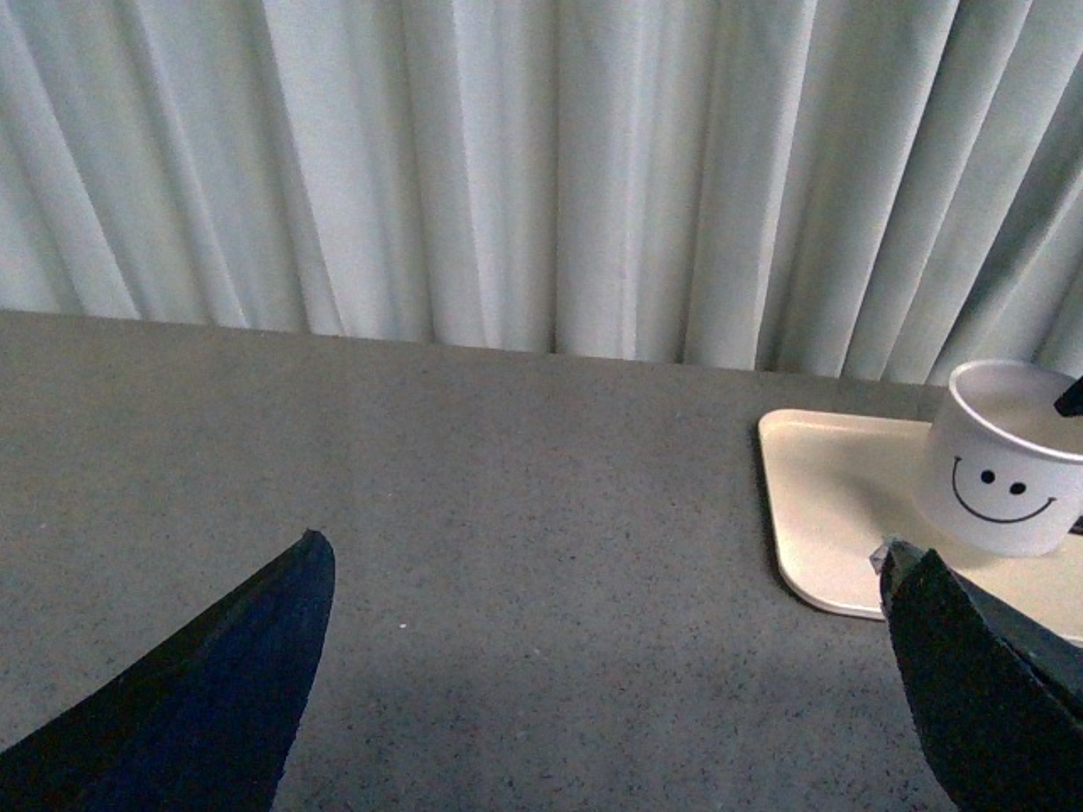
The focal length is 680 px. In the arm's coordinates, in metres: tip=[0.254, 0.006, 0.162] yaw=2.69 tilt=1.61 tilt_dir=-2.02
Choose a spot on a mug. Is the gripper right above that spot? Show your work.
Mug: pixel (999, 486)
Going straight down, the gripper lands: below the picture
Error right in the picture ≈ 0.247 m
Error up in the picture ≈ 0.226 m
Picture right, in the arm's axes = (cos(yaw), sin(yaw)) = (cos(2.69), sin(2.69)) = (-0.900, 0.436)
Picture up, in the arm's axes = (-sin(yaw), cos(yaw)) = (-0.436, -0.900)
Move = error right × picture right + error up × picture up = 0.247 × (-0.900, 0.436) + 0.226 × (-0.436, -0.900) = (-0.321, -0.096) m
New position = tip + move = (0.254, 0.006) + (-0.321, -0.096) = (-0.067, -0.090) m
Distance to move = √((-0.321)² + (-0.096)²) = 0.335 m
Lined up (within 0.02 m)? 0.335 ≥ 0.02, so no
